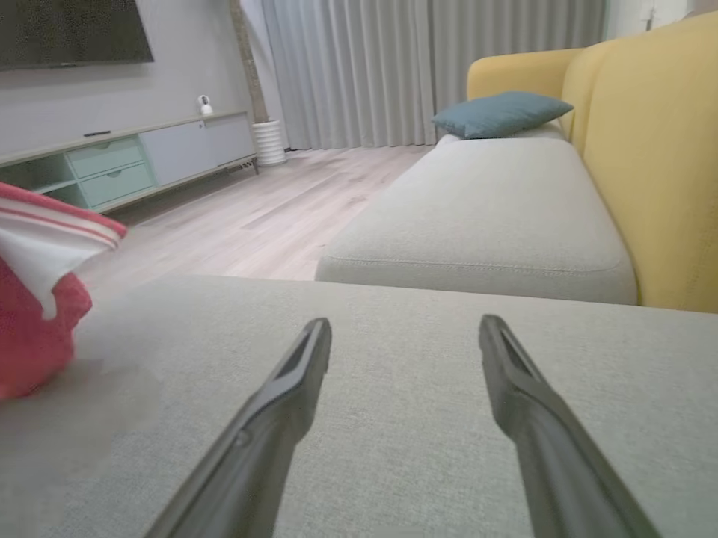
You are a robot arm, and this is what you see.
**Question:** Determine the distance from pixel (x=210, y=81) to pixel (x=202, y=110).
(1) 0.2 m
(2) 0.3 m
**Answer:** 2

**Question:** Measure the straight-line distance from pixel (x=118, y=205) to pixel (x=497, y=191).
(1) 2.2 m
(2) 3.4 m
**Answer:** 1

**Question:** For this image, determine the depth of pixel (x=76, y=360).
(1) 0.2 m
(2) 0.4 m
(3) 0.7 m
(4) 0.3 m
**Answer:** 2

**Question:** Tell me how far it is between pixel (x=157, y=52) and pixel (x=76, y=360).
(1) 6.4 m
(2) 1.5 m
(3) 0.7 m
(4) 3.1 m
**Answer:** 4

